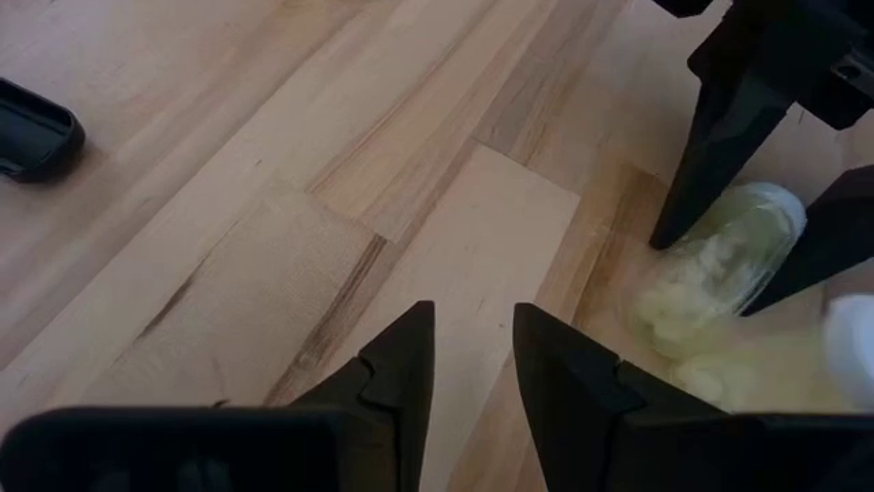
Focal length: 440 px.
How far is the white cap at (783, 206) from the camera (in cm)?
13.3
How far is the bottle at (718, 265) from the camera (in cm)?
14.2
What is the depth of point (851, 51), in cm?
13.3
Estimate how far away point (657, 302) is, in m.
0.147
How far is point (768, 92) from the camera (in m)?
0.134
